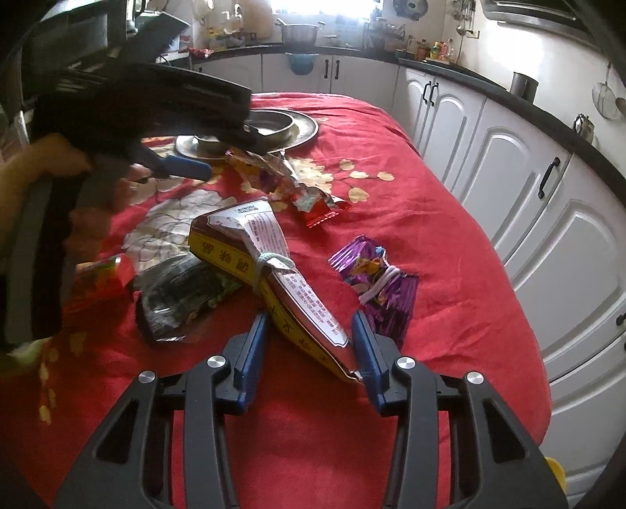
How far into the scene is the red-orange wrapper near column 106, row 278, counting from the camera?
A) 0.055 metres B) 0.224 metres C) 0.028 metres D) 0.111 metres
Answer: D
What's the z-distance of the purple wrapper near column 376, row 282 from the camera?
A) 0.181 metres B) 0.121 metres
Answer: B
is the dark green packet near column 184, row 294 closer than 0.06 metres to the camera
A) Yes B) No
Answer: B
